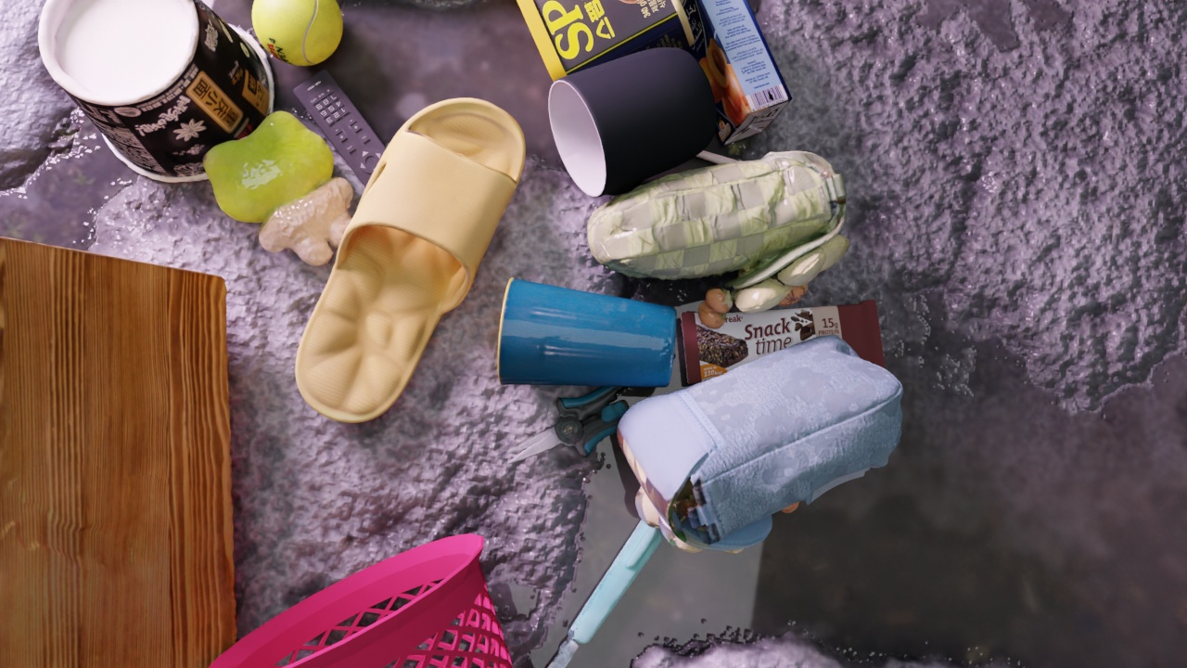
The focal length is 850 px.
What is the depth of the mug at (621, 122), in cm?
62.1
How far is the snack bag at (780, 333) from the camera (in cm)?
65.6
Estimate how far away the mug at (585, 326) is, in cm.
61.5
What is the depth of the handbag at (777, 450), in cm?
60.1
